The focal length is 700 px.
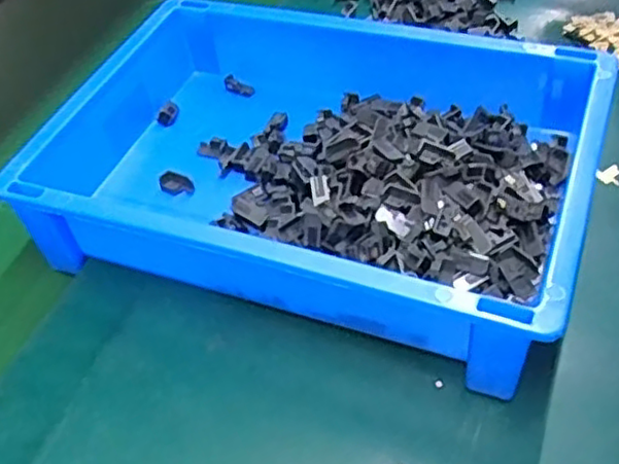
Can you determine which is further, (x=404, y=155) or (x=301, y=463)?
(x=404, y=155)

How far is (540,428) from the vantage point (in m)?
0.339

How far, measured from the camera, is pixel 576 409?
0.343 meters

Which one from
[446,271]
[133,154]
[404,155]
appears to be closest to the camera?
[446,271]

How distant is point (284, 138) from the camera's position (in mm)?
467

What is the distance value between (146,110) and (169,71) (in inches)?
1.52

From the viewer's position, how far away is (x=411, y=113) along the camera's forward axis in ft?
1.472

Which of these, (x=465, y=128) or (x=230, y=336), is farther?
(x=465, y=128)

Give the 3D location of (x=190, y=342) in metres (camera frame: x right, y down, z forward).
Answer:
(-0.065, 0.060, 0.382)

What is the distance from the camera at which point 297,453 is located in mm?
336

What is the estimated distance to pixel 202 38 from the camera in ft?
1.684

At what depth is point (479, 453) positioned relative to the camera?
334 millimetres

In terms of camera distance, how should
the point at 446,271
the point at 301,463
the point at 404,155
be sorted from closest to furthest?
the point at 301,463, the point at 446,271, the point at 404,155

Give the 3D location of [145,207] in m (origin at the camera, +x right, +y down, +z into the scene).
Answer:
(-0.102, -0.015, 0.440)

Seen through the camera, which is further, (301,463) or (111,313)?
(111,313)

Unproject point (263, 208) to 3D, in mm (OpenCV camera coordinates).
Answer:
(-28, -14, 423)

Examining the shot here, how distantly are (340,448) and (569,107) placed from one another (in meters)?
0.250

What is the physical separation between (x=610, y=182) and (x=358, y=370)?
209 millimetres

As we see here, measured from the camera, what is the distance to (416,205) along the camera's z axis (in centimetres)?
38.5

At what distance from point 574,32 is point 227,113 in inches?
10.86

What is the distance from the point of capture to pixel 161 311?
0.395 m

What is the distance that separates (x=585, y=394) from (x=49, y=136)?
328mm

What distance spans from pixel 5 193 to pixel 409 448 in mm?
253
